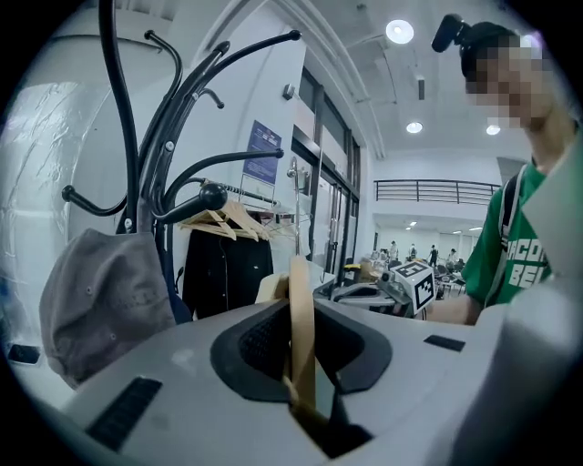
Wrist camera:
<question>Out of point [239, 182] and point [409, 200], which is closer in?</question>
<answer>point [239, 182]</answer>
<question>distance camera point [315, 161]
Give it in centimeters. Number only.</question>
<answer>210</answer>
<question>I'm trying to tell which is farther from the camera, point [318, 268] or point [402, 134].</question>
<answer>point [402, 134]</answer>
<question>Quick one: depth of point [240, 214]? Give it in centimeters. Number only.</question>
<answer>63</answer>
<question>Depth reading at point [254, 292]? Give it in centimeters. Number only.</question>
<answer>65</answer>
